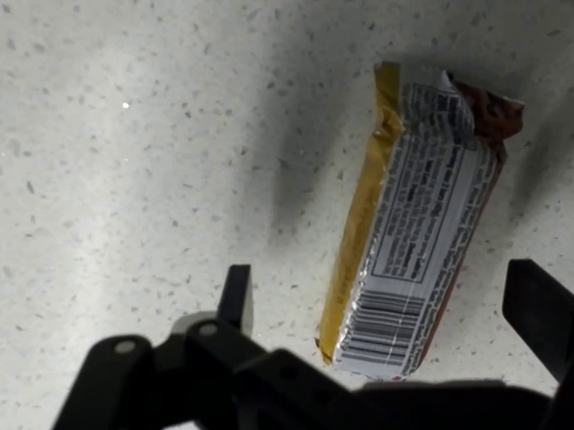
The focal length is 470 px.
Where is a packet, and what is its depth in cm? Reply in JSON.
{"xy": [436, 153], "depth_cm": 15.4}
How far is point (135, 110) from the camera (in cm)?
16.7
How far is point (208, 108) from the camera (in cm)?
16.9
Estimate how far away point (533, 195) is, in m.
0.189
